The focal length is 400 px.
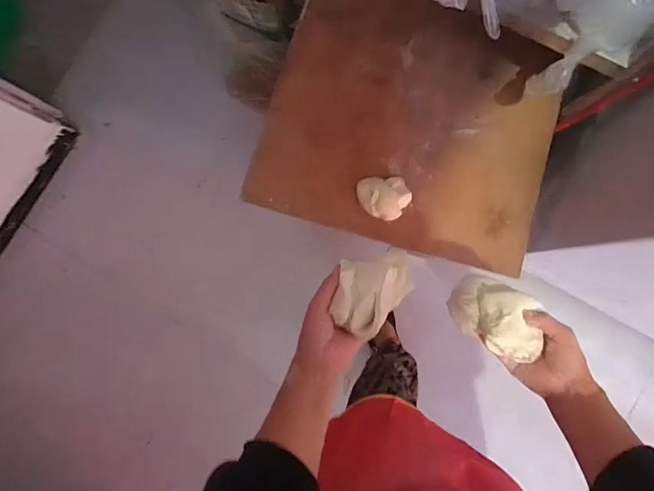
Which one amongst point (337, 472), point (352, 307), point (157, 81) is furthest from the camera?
point (157, 81)

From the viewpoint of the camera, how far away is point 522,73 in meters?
0.85

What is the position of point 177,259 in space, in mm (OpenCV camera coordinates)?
(-577, 55, 1614)

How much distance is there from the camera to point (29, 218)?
50.39 inches

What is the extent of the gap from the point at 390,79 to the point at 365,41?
10.3 cm

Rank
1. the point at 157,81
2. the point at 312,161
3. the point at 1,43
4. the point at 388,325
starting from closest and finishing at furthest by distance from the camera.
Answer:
the point at 312,161
the point at 388,325
the point at 1,43
the point at 157,81

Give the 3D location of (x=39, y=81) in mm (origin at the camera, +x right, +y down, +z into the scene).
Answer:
(-869, -499, 1286)

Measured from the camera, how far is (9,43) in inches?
49.42

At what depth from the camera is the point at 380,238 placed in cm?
84.8

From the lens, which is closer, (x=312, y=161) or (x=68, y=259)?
(x=312, y=161)

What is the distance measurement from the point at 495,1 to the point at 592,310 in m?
0.88

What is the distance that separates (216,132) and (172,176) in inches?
10.58

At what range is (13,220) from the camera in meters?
1.26

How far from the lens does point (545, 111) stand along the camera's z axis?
0.83m

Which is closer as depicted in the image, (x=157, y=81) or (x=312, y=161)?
(x=312, y=161)

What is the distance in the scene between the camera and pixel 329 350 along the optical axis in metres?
0.47

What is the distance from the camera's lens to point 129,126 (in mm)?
1456

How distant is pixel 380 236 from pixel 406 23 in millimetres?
480

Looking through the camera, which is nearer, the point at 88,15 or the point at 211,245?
the point at 88,15

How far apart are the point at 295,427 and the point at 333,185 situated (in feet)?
1.76

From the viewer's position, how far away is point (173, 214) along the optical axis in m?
1.61

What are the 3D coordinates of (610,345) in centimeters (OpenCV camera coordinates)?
(82.2, 29.1, 111.6)

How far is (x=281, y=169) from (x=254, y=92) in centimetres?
42.5
